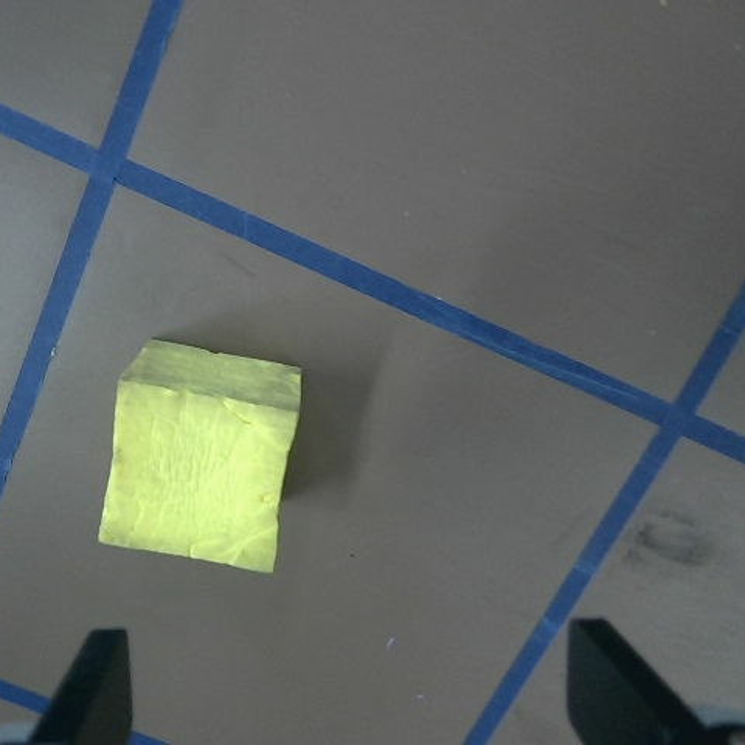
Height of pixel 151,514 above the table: 62 mm
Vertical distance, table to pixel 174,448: 61 mm
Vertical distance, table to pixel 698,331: 0 mm
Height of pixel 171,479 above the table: 61 mm
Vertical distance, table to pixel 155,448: 62 mm
